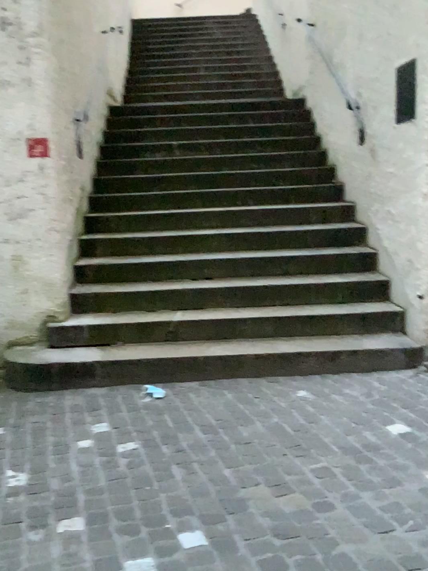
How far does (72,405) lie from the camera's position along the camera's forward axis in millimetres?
3692

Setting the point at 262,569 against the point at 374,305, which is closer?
the point at 262,569

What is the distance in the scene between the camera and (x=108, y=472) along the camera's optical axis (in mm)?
2878

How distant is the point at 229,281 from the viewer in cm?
483

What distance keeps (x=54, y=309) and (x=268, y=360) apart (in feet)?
5.01

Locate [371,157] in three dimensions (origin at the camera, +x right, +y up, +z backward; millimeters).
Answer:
(1215, 983, -4991)

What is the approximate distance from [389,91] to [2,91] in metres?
2.68

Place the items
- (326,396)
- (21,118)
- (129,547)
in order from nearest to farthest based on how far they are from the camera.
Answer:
1. (129,547)
2. (326,396)
3. (21,118)

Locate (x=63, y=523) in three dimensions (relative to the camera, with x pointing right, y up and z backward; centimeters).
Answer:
(-59, -94, -248)

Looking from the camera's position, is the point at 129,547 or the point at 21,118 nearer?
the point at 129,547

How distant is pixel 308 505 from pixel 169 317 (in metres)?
2.16

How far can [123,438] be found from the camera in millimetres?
3220

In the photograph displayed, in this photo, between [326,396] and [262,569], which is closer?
[262,569]

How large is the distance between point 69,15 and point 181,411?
2.98 m

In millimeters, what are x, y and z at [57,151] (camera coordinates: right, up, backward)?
(-1107, 942, -4509)

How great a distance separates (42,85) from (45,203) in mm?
785

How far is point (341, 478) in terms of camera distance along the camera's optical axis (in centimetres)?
273

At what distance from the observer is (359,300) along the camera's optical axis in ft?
15.3

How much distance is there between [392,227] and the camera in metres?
4.73

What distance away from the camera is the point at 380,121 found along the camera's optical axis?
15.7ft

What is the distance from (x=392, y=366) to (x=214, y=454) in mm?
1549

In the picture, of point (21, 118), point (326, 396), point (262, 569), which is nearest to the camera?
point (262, 569)

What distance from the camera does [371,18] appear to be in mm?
4766
